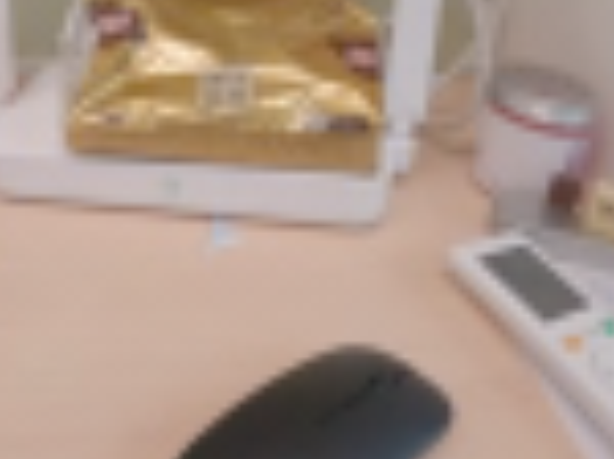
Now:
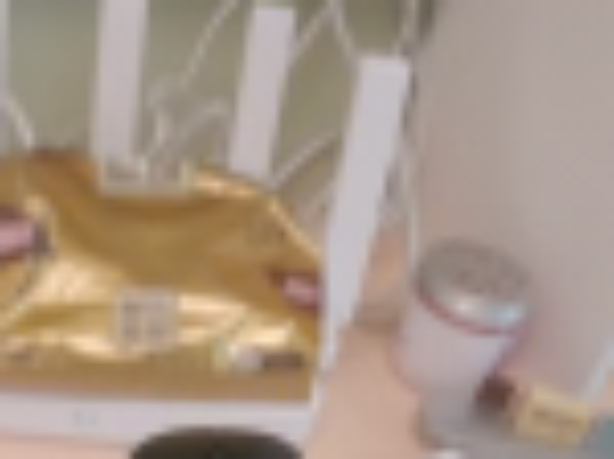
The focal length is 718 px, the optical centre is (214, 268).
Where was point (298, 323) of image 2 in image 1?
[362, 90]
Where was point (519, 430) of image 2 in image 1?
[587, 226]
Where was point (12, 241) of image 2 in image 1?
[112, 27]
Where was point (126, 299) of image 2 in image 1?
[210, 72]
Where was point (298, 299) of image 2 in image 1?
[360, 65]
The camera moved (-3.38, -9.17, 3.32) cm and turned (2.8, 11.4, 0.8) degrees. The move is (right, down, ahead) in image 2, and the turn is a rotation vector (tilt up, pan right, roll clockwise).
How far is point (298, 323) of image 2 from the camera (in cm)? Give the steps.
Match in image 1: (362, 90)
Lens distortion: too large to triangulate
Depth ≈ 30.5 cm
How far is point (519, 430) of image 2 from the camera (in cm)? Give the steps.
Match in image 1: (587, 226)
Lens distortion: too large to triangulate
Depth ≈ 34.6 cm
